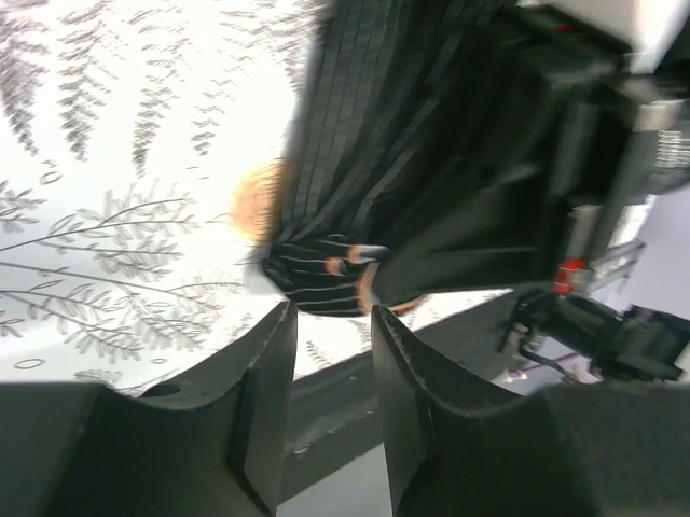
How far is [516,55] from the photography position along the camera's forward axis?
139mm

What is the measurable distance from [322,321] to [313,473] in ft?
0.48

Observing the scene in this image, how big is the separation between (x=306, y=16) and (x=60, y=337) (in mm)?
147

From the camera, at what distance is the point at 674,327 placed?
398 mm

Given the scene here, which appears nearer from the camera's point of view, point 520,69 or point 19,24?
point 19,24

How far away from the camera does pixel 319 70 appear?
0.547ft

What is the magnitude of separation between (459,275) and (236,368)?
0.14m

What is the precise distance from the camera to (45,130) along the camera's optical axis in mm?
120

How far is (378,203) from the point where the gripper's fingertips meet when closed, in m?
0.06

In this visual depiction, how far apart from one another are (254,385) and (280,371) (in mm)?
29

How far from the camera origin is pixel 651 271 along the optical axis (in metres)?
0.67

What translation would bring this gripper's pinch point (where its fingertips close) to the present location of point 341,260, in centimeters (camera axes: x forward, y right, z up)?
(2.3, 0.3, 1.9)

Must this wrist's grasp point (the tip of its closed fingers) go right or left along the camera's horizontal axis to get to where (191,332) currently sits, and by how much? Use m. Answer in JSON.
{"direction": "left", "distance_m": 0.063}

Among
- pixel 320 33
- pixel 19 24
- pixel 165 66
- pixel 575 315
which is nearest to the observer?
pixel 19 24

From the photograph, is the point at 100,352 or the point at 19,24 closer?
the point at 19,24

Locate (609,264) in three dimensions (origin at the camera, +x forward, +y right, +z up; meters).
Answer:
(0.604, 0.394, -0.003)

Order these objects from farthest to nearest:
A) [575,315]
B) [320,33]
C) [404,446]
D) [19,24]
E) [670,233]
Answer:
[670,233]
[575,315]
[320,33]
[19,24]
[404,446]

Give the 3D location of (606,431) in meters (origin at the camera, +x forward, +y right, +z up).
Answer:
(0.031, 0.020, -0.013)

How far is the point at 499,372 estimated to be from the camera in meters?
0.50

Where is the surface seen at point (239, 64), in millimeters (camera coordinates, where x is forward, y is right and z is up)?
(147, -34, 69)

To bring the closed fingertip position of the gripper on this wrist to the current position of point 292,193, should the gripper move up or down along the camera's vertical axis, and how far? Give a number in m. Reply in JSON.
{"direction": "up", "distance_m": 0.047}

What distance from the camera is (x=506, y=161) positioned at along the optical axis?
14.5cm

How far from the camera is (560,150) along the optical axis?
14.0 centimetres

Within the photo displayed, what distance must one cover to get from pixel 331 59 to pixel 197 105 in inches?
2.12

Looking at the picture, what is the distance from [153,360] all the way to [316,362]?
0.337ft

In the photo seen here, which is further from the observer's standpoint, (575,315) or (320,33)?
(575,315)

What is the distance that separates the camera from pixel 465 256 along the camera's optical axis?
0.19 m
